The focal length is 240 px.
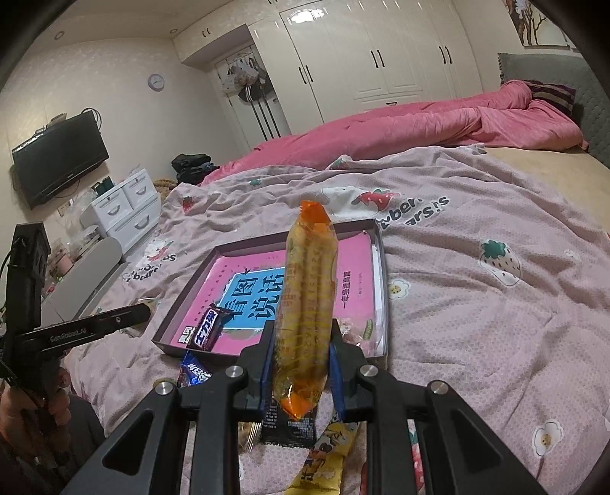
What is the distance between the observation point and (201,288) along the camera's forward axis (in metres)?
0.38

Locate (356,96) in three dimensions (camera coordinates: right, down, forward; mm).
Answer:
(585, -1828, 1989)

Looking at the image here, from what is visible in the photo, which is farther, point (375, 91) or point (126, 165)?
point (375, 91)

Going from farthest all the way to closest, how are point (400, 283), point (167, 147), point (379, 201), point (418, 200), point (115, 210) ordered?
point (167, 147), point (115, 210), point (379, 201), point (418, 200), point (400, 283)

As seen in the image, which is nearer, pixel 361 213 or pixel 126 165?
pixel 361 213

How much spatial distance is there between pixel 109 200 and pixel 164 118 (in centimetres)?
137.7

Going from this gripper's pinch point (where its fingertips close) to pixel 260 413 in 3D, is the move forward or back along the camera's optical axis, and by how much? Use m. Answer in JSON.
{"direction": "back", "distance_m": 0.066}

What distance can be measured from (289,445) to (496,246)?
12.03 inches

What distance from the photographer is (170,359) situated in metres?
0.28

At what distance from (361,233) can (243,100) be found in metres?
3.44

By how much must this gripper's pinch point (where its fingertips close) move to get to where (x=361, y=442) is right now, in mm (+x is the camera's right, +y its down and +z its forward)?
(45, 101, 10)

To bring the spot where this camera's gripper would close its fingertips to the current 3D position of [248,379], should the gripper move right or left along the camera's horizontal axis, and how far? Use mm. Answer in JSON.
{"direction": "left", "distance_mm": 20}

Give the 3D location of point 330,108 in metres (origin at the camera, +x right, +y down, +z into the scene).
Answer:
(0.311, -1.737, 2.135)

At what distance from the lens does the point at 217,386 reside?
6.7cm

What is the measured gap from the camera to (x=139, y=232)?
1.31m

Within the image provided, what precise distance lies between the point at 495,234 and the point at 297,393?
1.019ft

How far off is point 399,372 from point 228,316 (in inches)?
9.12

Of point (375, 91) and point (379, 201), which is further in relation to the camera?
point (375, 91)

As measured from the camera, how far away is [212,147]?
2.59 m

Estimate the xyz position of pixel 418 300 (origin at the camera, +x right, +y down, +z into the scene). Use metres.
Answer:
(0.127, 0.038, 0.231)

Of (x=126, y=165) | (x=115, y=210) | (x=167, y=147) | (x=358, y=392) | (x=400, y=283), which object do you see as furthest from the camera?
(x=167, y=147)

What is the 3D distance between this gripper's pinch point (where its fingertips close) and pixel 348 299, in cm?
14.9

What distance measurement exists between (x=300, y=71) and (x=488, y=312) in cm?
275.4

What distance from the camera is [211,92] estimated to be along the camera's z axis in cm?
249.4

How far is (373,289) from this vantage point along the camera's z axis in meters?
0.27

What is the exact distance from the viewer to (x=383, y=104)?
197.9cm

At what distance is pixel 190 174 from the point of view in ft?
6.33
